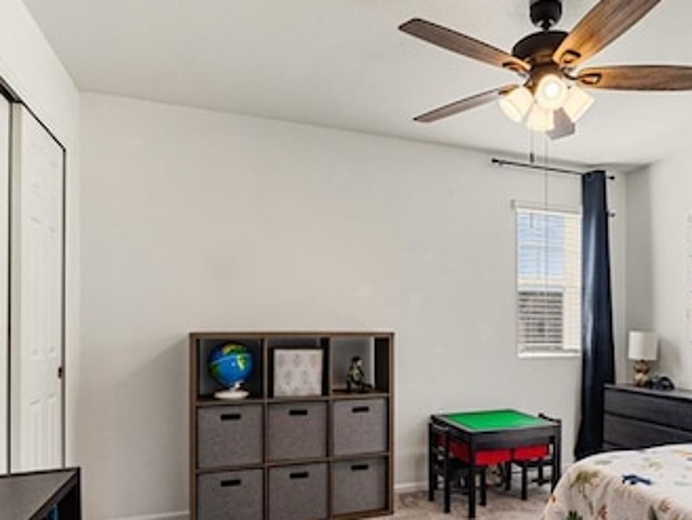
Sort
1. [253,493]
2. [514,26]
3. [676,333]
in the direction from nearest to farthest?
[514,26] < [253,493] < [676,333]

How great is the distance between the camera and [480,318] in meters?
4.29

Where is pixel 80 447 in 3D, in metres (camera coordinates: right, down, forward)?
(-1.52, 1.13, 3.53)

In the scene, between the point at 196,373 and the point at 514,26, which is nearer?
the point at 514,26

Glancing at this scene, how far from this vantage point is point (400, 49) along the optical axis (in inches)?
117

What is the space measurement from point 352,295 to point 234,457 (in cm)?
135

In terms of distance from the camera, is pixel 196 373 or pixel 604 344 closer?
pixel 196 373

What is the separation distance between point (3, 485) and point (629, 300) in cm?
456

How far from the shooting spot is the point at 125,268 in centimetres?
375

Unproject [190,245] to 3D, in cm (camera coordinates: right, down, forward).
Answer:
(-94, -6, 385)

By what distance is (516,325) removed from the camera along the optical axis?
171 inches

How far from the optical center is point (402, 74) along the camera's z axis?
323 centimetres

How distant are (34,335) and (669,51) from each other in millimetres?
3364

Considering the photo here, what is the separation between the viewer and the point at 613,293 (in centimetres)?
457

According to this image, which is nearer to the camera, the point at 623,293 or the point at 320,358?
the point at 320,358

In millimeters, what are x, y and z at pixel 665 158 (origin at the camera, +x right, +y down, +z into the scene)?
(2621, -826, 4317)

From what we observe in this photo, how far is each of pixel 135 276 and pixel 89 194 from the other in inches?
21.1

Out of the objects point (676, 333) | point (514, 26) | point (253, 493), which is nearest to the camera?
point (514, 26)

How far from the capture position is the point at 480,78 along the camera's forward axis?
320 centimetres

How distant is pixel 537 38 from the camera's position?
7.30ft

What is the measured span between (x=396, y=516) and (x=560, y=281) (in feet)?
7.84

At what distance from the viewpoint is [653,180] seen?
4442 millimetres

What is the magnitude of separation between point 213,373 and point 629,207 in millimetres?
3685
